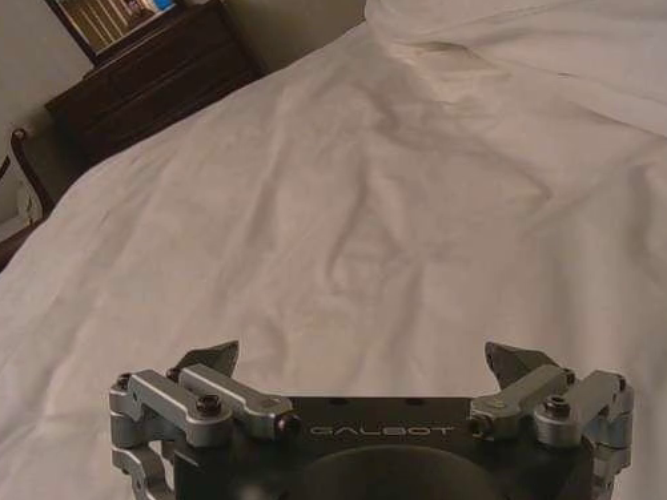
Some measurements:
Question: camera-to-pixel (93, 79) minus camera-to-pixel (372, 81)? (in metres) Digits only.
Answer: 1.92

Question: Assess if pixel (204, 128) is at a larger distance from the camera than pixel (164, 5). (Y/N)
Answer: N.

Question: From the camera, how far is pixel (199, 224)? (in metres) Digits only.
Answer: 0.73

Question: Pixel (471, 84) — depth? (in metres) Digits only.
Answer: 0.69

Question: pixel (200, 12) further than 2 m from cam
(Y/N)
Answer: Y.

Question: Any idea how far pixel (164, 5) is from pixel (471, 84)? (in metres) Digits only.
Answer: 2.91

